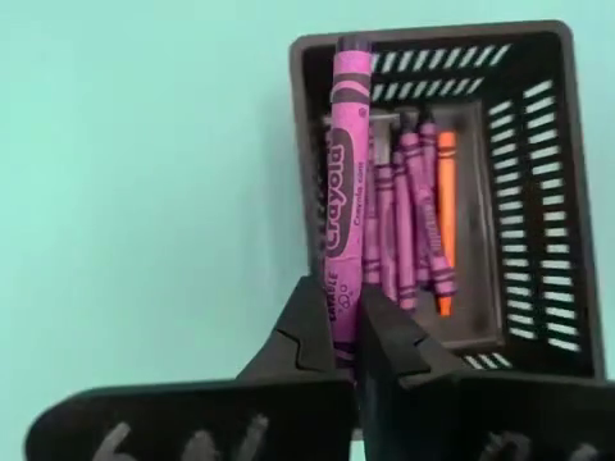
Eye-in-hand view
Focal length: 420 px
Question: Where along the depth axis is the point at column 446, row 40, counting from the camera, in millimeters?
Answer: roughly 158 millimeters

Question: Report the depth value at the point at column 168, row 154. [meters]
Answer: roughly 0.208 meters

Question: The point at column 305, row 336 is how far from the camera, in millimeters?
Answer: roughly 74 millimeters

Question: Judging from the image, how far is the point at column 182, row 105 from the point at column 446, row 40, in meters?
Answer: roughly 0.127 meters

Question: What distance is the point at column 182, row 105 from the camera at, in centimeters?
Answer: roughly 20.8 centimeters

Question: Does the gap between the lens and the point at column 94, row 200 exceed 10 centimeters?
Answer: yes

